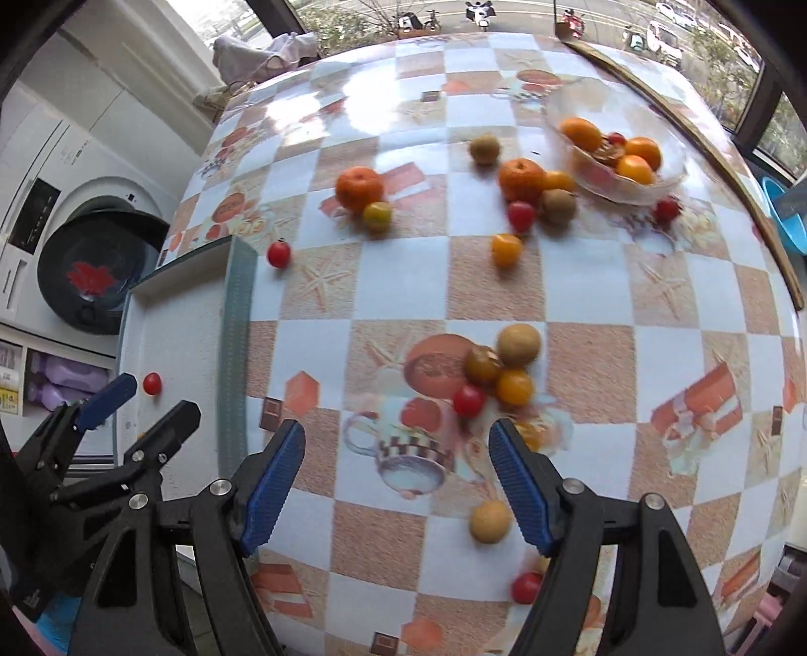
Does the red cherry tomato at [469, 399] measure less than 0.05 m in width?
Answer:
yes
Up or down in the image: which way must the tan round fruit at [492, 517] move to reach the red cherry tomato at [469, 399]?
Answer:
up
